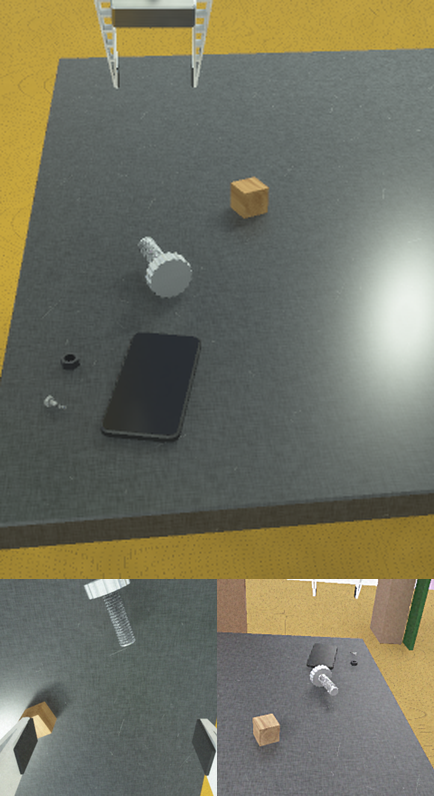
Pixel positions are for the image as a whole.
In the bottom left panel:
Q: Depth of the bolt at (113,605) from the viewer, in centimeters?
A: ~25.2 cm
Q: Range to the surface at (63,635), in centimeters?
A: ~29.9 cm
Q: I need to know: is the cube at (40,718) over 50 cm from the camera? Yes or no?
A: no
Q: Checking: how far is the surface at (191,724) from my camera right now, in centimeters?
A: ~36.4 cm
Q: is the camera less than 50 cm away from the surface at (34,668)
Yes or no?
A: yes
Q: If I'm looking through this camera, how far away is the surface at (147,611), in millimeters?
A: ~283 mm
